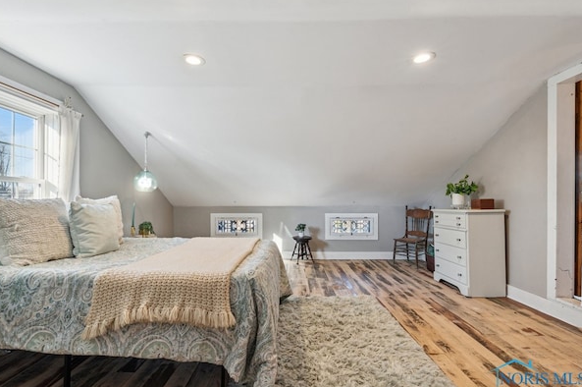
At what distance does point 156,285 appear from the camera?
1304mm

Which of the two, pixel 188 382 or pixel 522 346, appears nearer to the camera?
pixel 188 382

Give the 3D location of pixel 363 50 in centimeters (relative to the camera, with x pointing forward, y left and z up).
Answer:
(199, -55, 109)

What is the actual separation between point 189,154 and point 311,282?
240 centimetres

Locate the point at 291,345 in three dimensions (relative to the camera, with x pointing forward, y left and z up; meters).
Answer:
(1.86, 0.00, -1.10)

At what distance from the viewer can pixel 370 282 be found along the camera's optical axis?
3.43 m

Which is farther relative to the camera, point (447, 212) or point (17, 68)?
point (447, 212)

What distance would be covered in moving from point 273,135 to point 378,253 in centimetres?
308

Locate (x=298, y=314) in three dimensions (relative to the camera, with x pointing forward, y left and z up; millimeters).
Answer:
(2352, -68, -1113)

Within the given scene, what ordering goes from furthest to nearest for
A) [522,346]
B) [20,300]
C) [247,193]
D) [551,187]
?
[247,193] > [551,187] > [522,346] > [20,300]

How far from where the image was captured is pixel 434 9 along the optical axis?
1.58 m

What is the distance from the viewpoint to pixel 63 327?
52.2 inches

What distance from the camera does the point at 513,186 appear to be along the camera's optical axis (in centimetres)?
290

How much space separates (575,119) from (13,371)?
4814mm

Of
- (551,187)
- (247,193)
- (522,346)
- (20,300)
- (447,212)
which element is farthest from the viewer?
(247,193)

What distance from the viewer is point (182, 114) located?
2893 mm

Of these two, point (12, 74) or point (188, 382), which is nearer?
point (188, 382)

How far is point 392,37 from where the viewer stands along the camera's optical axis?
1.85 metres

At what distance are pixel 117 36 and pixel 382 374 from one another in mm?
2839

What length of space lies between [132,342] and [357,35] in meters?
2.33

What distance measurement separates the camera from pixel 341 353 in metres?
1.77

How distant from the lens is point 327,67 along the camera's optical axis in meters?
2.22

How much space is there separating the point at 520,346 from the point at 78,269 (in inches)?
118
